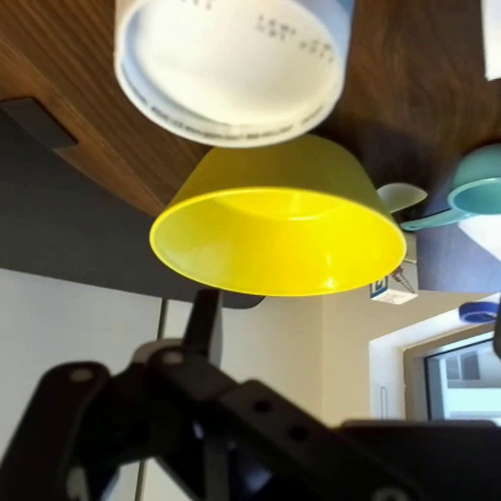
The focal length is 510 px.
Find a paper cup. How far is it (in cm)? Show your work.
Position in the image: (233, 66)
Endpoints: (115, 74), (344, 74)
Span in the image = 344 - 115 = 229 px
Physical span ≈ 6.3 cm
Depth = focal length × physical span / span in the image = 510 × 6.3 / 229 = 14.0 cm
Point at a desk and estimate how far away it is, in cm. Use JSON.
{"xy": [67, 59], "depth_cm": 29.0}
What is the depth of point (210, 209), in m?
0.409
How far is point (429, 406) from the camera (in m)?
1.536
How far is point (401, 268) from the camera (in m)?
0.442
